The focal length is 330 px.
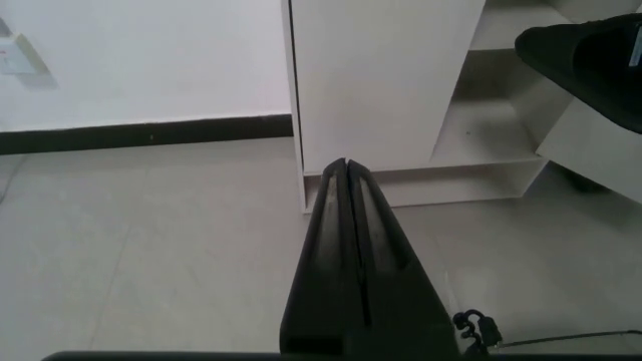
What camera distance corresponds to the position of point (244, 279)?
55.3 centimetres

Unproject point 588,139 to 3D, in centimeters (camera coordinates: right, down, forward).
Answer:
(40.9, -6.6, 48.9)

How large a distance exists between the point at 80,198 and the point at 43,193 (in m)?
0.08

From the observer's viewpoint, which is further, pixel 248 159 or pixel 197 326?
pixel 248 159

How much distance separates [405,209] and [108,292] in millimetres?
549

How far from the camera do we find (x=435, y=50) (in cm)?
39.7

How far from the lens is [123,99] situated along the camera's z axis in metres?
0.66

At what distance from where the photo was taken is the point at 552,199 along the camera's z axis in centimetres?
65.9

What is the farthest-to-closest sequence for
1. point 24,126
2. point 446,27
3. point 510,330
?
point 24,126 > point 510,330 > point 446,27

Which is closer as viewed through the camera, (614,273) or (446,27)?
(446,27)

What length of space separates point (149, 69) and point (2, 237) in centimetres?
42.0

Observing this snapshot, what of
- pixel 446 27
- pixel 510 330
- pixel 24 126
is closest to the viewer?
pixel 446 27

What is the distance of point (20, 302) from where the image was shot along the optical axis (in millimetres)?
534

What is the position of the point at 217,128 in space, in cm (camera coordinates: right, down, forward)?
(-22.7, -12.1, 72.4)

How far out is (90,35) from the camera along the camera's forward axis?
1.861ft

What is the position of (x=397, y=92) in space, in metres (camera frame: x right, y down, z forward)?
(0.105, -0.122, 0.440)

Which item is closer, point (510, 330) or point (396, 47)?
point (396, 47)

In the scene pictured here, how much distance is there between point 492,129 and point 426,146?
164 mm

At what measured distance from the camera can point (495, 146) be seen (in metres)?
0.57

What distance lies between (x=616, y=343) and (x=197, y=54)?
2.782 ft

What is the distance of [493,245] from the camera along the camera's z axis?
59.3cm

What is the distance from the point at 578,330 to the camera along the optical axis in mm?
501

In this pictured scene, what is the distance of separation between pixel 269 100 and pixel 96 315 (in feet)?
1.62
